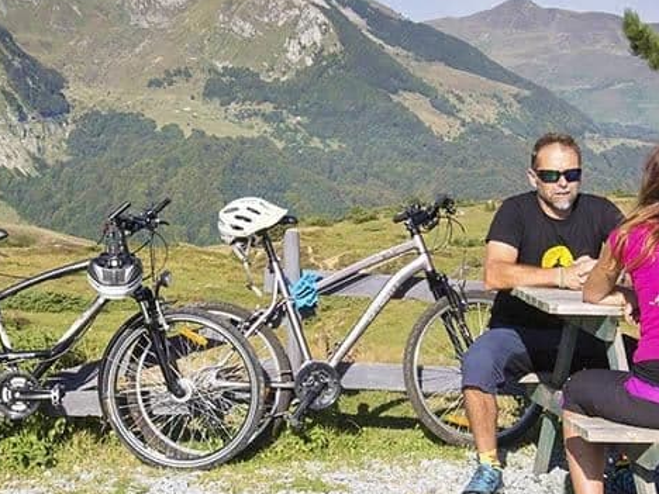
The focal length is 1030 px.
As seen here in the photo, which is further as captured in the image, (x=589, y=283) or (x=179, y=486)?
(x=179, y=486)

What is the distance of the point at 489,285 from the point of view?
6.47 meters

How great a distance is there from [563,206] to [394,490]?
215cm

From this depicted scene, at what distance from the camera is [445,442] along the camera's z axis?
7700mm

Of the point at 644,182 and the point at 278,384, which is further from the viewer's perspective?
the point at 278,384

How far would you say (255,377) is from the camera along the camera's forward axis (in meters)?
7.14

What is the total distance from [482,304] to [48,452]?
10.9 feet

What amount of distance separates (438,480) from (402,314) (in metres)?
14.3

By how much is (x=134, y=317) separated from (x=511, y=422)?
297 centimetres

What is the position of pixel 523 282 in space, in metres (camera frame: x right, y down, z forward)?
(1.19, 0.22, 6.35)

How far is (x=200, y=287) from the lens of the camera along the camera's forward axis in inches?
1666

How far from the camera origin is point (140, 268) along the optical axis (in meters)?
7.08

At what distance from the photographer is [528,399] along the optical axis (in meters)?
7.74

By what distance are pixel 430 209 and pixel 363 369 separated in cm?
135

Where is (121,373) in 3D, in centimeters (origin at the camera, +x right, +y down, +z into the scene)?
(-147, 90, 731)

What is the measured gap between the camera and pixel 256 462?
7349mm

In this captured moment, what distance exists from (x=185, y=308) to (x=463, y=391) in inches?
79.1

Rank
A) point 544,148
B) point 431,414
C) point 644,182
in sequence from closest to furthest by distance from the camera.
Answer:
point 644,182 → point 544,148 → point 431,414

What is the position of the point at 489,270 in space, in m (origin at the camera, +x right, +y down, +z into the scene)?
(1.00, 0.15, 6.48)

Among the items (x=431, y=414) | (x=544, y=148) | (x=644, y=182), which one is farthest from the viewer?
(x=431, y=414)

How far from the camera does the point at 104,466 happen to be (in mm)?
7300

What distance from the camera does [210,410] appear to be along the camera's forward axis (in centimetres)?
731
